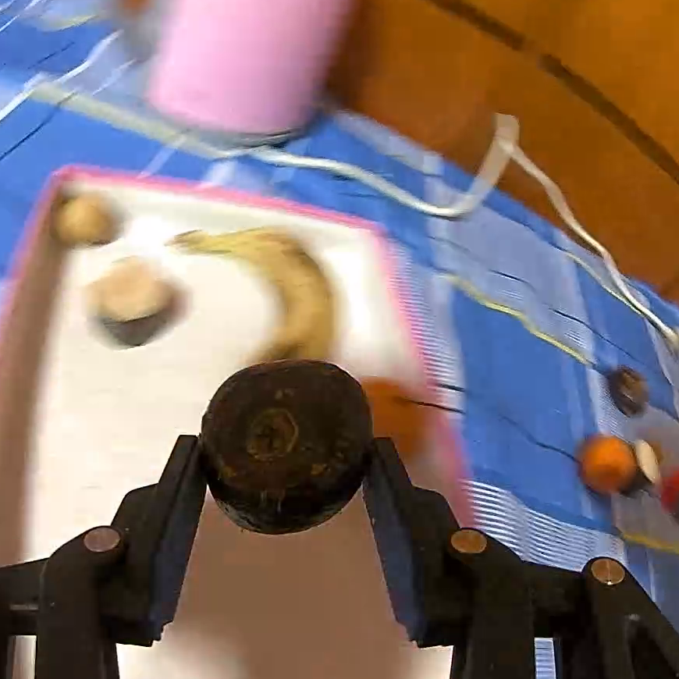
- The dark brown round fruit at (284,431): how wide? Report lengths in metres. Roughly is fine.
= 0.04
